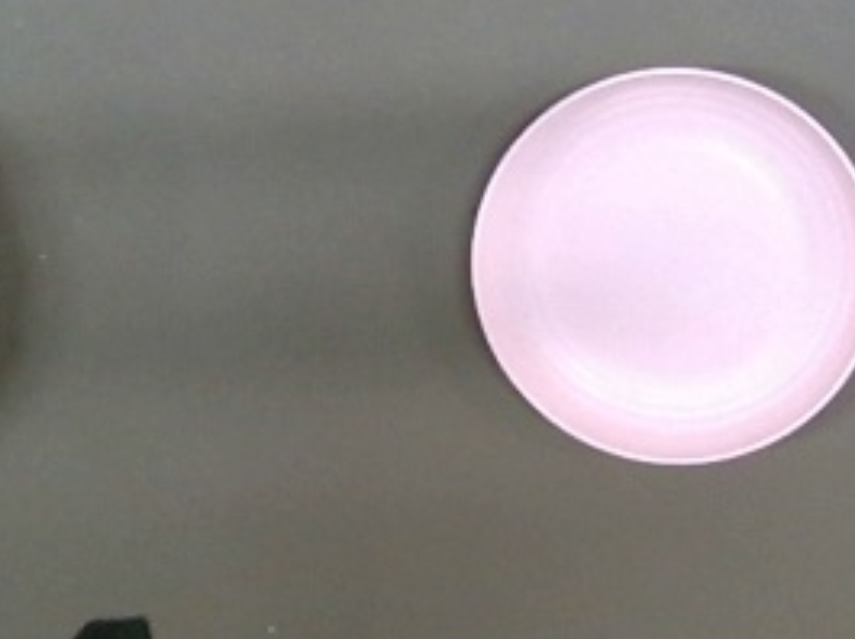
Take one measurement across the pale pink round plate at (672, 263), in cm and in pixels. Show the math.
Real size ≈ 19.6 cm
Edge pixels: (675, 69), (675, 463)
Apparent size = 463 − 69 = 394 px
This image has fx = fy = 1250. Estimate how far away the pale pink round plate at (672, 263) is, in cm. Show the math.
Distance = focal length × real size ÷ apparent size = 1250 × 19.6 ÷ 394 = 62.2 cm
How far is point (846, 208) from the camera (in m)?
0.59
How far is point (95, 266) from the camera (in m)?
0.65
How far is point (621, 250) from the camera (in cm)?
61.0
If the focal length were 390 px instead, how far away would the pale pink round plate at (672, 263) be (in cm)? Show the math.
Distance = focal length × real size ÷ apparent size = 390 × 19.6 ÷ 394 = 19.4 cm
